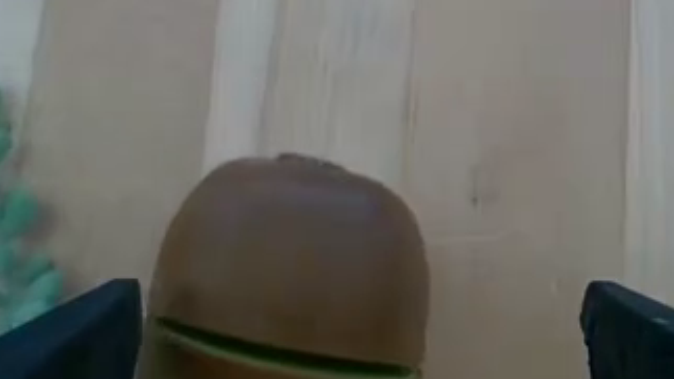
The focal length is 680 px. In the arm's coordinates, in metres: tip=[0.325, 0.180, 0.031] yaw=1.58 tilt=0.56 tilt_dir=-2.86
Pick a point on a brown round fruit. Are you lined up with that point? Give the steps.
Brown round fruit: at (281, 342)
Where the gripper would land: (366, 310)
Error right in the picture ≈ -0.013 m
Error up in the picture ≈ -0.005 m
Picture right, in the arm's axes = (cos(yaw), sin(yaw)) = (cos(1.58), sin(1.58)) = (-0.009, 1.000)
Picture up, in the arm's axes = (-sin(yaw), cos(yaw)) = (-1.000, -0.009)
Move = error right * picture right + error up * picture up = -0.013 * (-0.009, 1.000) + (-0.005) * (-1.000, -0.009) = (0.005, -0.013) m
Target = tip + move = (0.325, 0.180) + (0.005, -0.013) = (0.330, 0.167) m
Distance to move = sqrt(0.005^2 + (-0.013)^2) = 0.014 m
Lined up (within 0.02 m)? 0.014 < 0.02, so yes
